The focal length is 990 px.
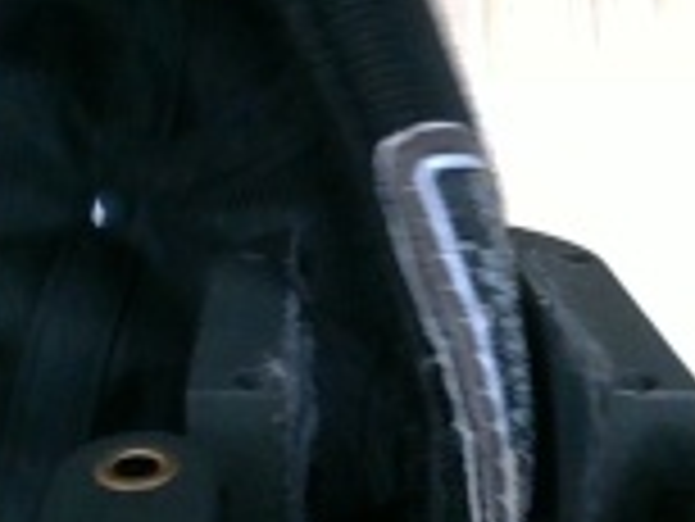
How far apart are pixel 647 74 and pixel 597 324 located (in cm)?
13.4

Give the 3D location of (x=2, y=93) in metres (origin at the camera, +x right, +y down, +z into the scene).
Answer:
(-0.064, -0.031, 0.180)

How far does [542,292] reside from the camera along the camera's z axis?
90mm

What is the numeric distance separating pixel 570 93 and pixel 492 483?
134mm

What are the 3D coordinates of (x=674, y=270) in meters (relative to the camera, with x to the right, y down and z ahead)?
(0.063, 0.002, 0.194)

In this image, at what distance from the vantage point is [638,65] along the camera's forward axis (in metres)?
0.20

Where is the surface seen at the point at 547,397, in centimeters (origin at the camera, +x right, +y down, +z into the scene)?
(1.7, 1.2, 8.6)

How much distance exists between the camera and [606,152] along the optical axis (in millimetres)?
201

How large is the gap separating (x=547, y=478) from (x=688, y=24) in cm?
15.0

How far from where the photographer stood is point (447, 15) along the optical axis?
0.21m

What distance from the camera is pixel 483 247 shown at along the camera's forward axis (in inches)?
3.37

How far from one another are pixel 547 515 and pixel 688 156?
5.22 inches

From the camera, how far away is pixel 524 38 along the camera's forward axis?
20.8 centimetres

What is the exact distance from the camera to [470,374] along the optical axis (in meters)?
0.09

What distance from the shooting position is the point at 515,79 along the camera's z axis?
8.09 inches

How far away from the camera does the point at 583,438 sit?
0.252ft

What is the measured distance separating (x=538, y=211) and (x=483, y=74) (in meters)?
0.03
